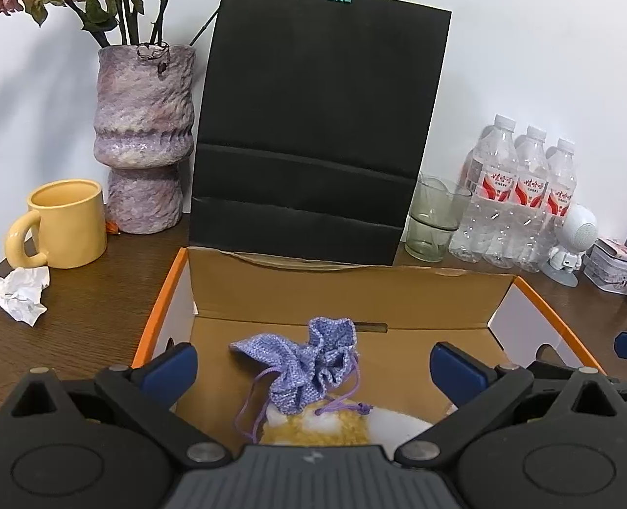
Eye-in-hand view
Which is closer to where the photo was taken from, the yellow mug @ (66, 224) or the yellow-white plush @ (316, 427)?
the yellow-white plush
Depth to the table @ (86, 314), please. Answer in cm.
29.3cm
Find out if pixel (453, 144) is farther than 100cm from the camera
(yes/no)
no
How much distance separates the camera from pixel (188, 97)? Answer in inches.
15.8in
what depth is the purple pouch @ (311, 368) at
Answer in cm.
17.5cm
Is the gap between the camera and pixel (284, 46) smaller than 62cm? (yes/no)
yes
